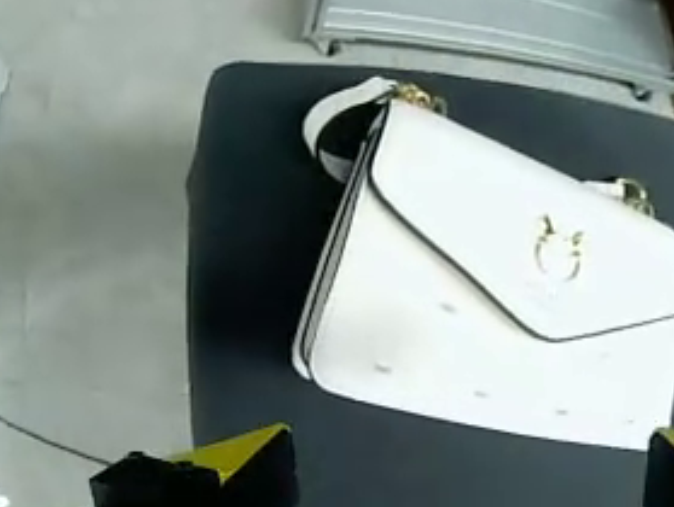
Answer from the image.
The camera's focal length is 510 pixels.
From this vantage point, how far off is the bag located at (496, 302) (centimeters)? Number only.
21.1
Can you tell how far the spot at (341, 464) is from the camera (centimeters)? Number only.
25.5
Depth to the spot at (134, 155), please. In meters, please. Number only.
1.037
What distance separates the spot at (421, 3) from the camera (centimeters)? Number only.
102.5
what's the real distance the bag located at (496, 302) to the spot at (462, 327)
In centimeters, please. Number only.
1.9
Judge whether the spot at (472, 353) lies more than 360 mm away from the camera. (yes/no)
No
